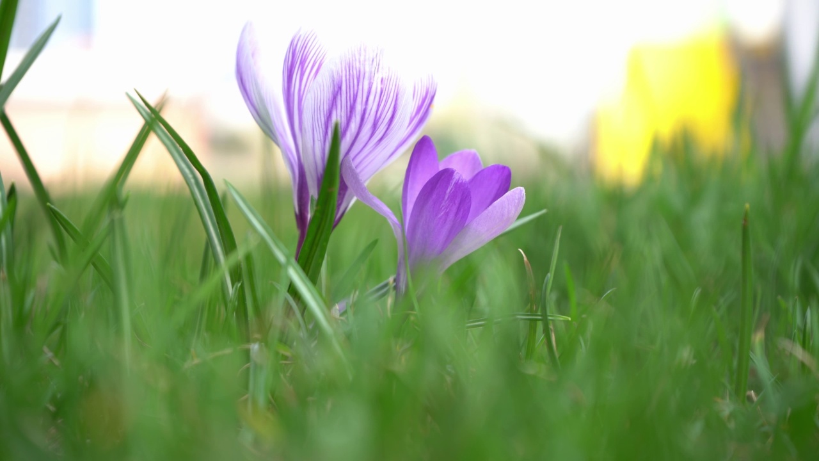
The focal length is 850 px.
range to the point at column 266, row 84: 7.9 inches
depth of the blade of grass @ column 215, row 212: 7.8 inches
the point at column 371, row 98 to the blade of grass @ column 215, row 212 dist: 1.8 inches
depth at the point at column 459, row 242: 7.8 inches
